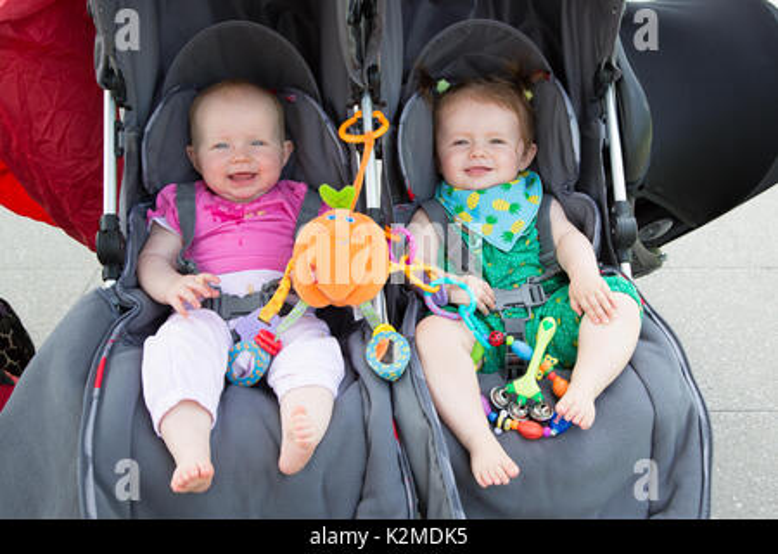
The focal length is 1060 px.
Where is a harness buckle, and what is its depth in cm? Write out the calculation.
Position in the image: (521, 296)
Endpoints: (497, 300), (545, 293)
Size in pixels = sqrt((545 - 497)**2 + (300 - 293)**2) = 49 px
Actual size ~ 6.3 cm
Depth = focal length * actual size / size in pixels = 1060 * 6.3 / 49 = 136.3 cm
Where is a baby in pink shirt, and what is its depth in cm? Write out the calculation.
Position in the image: (235, 269)
Endpoints: (204, 490), (232, 82)
Size in pixels = sqrt((232 - 204)**2 + (490 - 82)**2) = 409 px
Actual size ~ 52.8 cm
Depth = focal length * actual size / size in pixels = 1060 * 52.8 / 409 = 136.8 cm
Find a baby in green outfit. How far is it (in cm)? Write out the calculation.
Position in the image: (509, 260)
Endpoints: (481, 80), (516, 475)
Size in pixels = sqrt((516 - 481)**2 + (475 - 80)**2) = 397 px
Actual size ~ 52.6 cm
Depth = focal length * actual size / size in pixels = 1060 * 52.6 / 397 = 140.4 cm
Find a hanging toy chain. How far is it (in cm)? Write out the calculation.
Position in the image: (362, 141)
Endpoints: (353, 210), (374, 111)
Size in pixels = sqrt((374 - 353)**2 + (210 - 111)**2) = 101 px
Actual size ~ 12.4 cm
Depth = focal length * actual size / size in pixels = 1060 * 12.4 / 101 = 130.1 cm
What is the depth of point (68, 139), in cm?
146.6
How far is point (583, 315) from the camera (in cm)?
129.1
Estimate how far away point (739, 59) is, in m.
1.451
